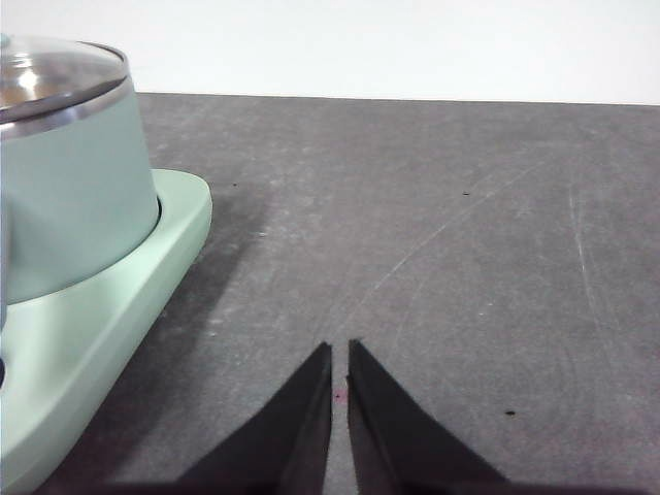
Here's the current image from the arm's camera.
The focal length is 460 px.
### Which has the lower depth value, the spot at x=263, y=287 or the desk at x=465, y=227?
The spot at x=263, y=287.

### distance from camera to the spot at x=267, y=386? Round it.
Roughly 26 cm.

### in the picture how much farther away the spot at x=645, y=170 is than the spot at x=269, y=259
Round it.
Roughly 13 cm.

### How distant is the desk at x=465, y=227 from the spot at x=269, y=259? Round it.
Roughly 17 cm.

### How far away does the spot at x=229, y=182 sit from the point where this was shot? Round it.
Roughly 47 cm.

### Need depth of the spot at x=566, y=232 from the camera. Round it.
Roughly 39 cm.

